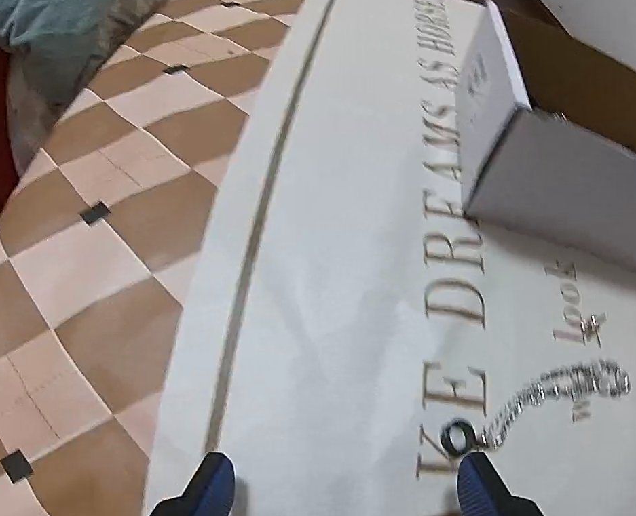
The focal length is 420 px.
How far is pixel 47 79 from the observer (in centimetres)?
27.6

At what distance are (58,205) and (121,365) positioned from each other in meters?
0.100

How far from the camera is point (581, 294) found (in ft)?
0.578

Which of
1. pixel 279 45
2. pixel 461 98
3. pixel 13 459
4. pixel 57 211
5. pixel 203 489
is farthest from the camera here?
pixel 279 45

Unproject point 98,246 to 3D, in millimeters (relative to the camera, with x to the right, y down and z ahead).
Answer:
(-99, -10, 171)

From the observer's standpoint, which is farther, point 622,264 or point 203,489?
point 622,264

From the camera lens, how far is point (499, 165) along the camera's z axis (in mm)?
161

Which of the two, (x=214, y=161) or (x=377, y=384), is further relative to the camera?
(x=214, y=161)

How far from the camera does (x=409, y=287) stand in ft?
0.555

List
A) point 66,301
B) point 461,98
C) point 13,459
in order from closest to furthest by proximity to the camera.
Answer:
point 13,459, point 66,301, point 461,98

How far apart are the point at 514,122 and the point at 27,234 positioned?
22.3cm

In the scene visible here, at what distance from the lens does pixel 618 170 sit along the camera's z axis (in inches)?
5.51

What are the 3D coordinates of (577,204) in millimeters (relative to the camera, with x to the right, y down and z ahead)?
(117, -31, 164)

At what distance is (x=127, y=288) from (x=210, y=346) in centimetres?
4.6

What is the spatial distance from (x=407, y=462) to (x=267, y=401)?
5.5cm

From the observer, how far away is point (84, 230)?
176 mm

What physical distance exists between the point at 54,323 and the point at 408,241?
15.8 cm

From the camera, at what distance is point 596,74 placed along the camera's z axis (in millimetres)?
208

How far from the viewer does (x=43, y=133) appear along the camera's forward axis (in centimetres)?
31.4

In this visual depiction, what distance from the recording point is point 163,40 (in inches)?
10.74

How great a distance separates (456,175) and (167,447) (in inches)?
7.25

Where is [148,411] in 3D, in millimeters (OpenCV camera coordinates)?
(-63, 53, 135)

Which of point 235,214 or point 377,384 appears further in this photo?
point 235,214
